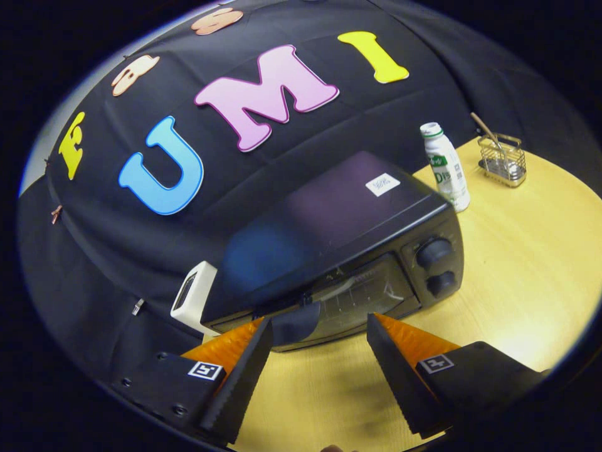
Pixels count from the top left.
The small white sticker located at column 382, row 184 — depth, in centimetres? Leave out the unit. 19.9
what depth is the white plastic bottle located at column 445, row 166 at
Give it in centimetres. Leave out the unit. 26.2
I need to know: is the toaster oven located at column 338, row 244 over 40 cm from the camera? No
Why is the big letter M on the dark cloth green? The letter M is actually pink or light purple, not green.
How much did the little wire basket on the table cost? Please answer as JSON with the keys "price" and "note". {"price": null, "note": "The photo doesn't show what the wire basket cost."}
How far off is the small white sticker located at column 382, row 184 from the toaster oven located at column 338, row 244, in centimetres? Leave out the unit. 9.0
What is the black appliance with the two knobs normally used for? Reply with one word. Cooking
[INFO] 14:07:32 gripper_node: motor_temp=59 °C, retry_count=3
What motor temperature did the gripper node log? The gripper node logged a motor temperature of 59 °C.
